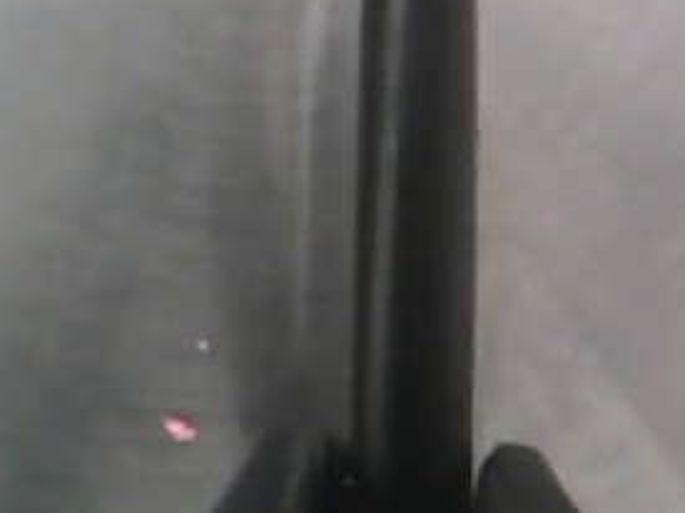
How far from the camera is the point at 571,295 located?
0.436ft

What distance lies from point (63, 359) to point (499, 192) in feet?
0.155

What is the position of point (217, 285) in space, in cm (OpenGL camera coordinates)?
(-1.2, -0.3, -12.1)

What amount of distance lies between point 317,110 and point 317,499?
0.123 ft

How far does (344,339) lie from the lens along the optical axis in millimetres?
124

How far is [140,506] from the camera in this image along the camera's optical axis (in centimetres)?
12.3

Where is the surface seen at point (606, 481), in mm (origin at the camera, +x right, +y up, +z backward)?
(30, -25, -137)

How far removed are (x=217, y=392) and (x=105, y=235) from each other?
1.9 centimetres

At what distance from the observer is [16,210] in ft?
0.383

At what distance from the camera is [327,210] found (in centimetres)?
12.2

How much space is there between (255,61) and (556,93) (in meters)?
0.033

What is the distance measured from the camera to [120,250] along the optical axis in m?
0.119

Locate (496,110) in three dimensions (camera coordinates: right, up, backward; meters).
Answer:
(0.016, 0.015, -0.128)

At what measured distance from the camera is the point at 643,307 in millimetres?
135

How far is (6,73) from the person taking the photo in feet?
0.378

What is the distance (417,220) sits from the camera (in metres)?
0.120

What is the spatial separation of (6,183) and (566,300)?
59mm
